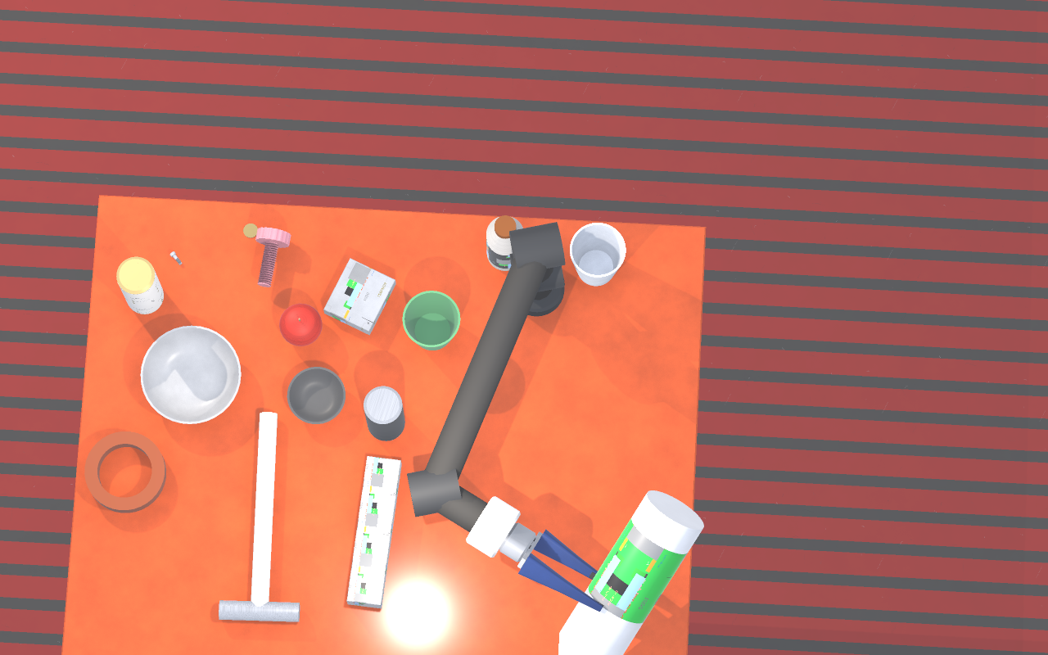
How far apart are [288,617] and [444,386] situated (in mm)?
393

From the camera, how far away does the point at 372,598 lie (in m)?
4.828

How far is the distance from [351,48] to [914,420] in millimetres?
1107

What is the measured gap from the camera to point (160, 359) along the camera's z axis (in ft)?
16.150

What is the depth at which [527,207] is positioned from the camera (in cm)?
573.6

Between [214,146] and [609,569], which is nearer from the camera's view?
[609,569]

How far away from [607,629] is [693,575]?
0.961 m

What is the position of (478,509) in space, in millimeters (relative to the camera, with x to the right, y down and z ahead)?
(-61, 243, 4682)

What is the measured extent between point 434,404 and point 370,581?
273 millimetres

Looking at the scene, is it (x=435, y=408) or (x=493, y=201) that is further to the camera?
(x=493, y=201)

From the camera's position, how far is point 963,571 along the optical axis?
5609 millimetres

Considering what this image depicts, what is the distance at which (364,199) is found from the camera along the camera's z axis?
5.738 m

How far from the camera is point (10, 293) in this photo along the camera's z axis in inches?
224.48

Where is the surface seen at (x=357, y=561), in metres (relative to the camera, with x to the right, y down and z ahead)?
(-0.230, 0.322, 4.840)

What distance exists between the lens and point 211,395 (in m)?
4.922

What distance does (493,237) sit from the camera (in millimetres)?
4847

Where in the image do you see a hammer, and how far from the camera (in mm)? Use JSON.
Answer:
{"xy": [262, 539], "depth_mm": 4857}
